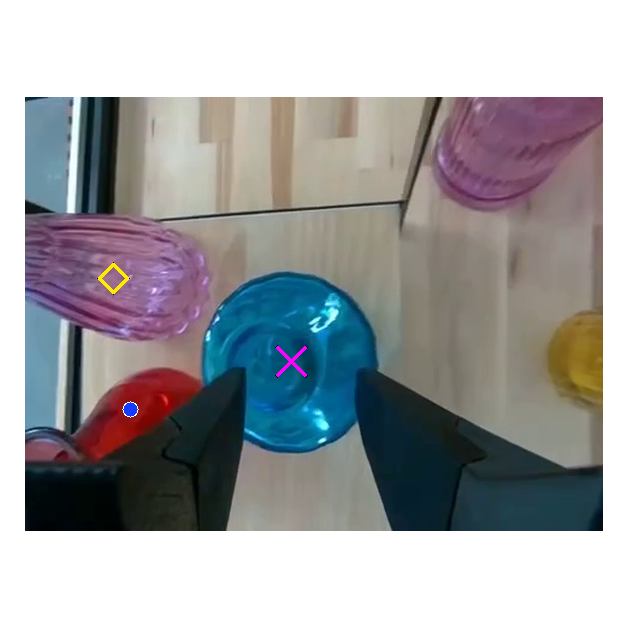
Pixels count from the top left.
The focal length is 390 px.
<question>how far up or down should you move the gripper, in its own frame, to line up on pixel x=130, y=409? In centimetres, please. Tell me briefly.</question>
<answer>4.5 centimeters down relative to the gripper axis.</answer>
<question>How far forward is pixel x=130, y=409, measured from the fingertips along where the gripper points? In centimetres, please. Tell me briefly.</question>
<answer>Something like 5.5 centimeters.</answer>
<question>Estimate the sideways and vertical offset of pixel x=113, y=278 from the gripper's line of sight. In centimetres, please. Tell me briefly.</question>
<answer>It needs 7.8 centimeters to the left and 1.4 centimeters up.</answer>
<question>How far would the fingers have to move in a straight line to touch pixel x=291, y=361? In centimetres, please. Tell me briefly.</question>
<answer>2.0 centimeters away.</answer>
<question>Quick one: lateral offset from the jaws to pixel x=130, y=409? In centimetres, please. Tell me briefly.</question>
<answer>7.4 centimeters to the left.</answer>
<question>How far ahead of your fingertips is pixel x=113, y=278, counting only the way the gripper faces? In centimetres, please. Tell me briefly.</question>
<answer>About 6.7 centimeters along the axis.</answer>
